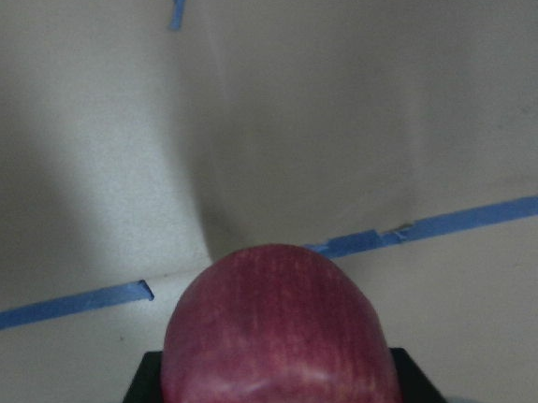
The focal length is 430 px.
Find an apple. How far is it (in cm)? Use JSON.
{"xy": [277, 351], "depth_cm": 11.8}
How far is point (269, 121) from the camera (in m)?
0.162
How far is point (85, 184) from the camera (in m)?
0.172
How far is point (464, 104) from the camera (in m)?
0.160
